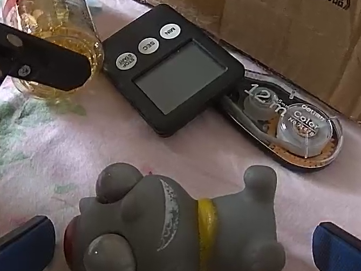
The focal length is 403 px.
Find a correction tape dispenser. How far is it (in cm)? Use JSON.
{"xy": [289, 127], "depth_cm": 18.0}
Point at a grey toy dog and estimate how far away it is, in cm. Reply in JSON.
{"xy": [177, 244], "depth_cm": 11.5}
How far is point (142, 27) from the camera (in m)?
0.205
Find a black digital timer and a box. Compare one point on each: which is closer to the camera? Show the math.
Black digital timer: pixel (172, 72), depth ≈ 18.9 cm
Box: pixel (306, 3), depth ≈ 16.9 cm
Depths: 16.9 < 18.9
Answer: box
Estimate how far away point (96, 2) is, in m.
0.241
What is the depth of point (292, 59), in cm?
19.4
